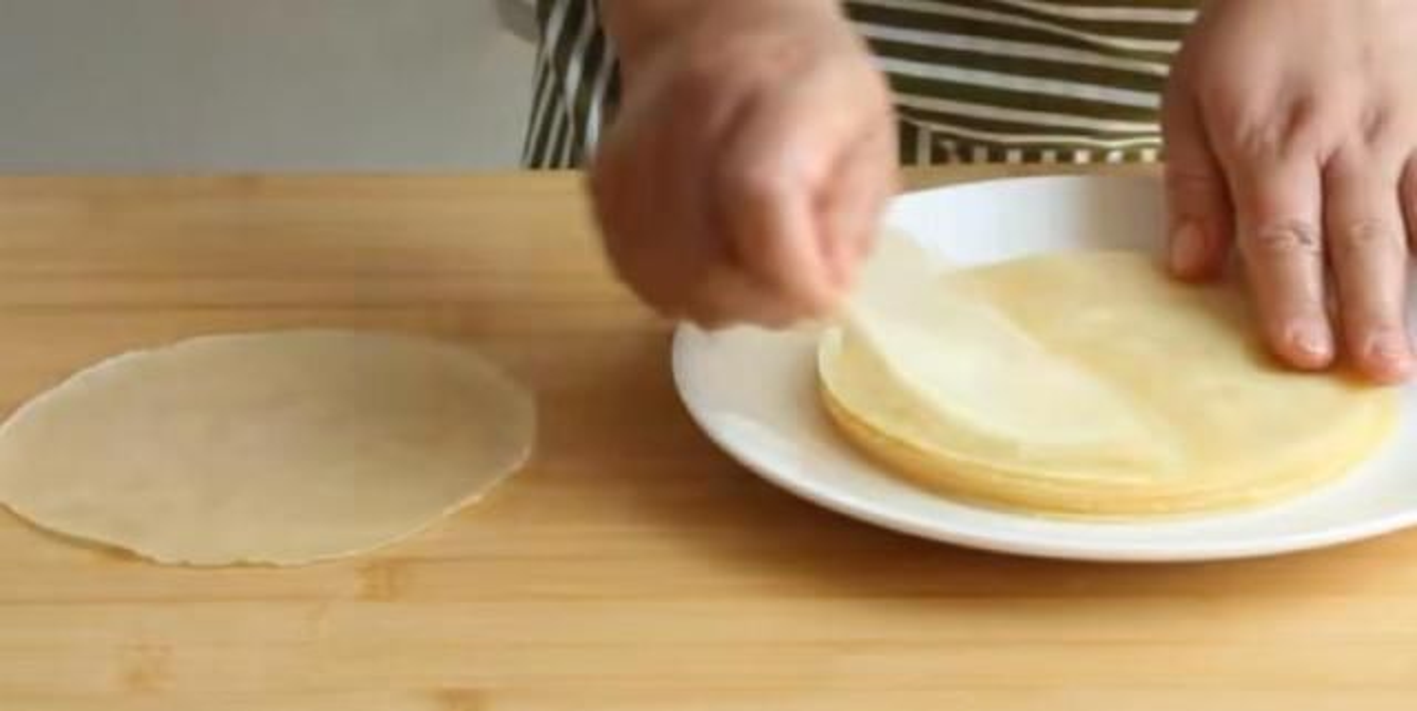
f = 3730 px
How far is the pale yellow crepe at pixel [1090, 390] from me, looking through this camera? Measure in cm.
around 120.6 centimeters
